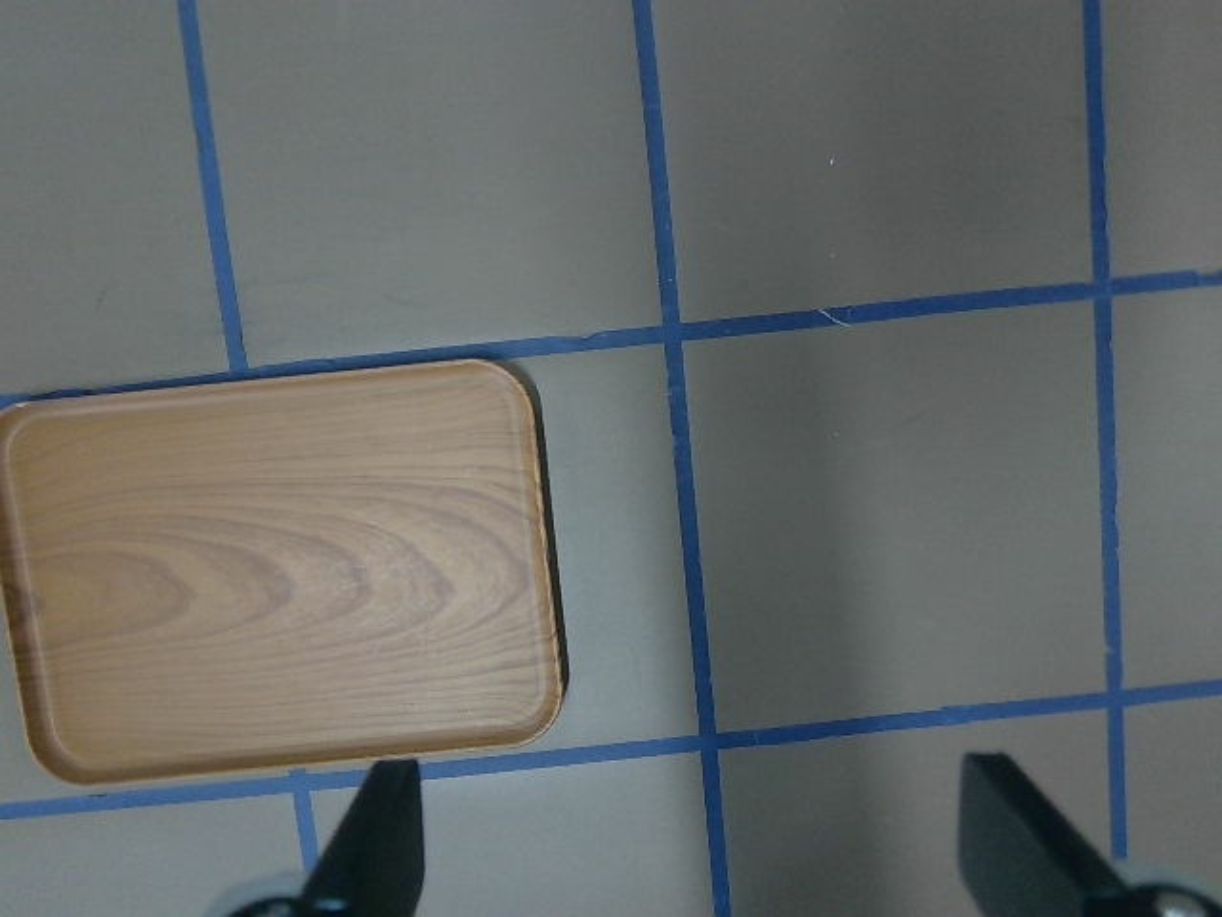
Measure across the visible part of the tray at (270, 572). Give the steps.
Actual size ≈ 22.5 cm
Edge pixels: (258, 380), (294, 762)
Apparent size = √((294 − 258)² + (762 − 380)²) = 384 px
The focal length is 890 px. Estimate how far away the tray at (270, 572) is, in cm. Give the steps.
Distance = focal length × actual size / apparent size = 890 × 22.5 / 384 = 52.1 cm
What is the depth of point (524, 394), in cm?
49.2
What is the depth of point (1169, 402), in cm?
50.4
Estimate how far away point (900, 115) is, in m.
0.48
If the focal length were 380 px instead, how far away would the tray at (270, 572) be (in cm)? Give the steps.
Distance = focal length × actual size / apparent size = 380 × 22.5 / 384 = 22.3 cm
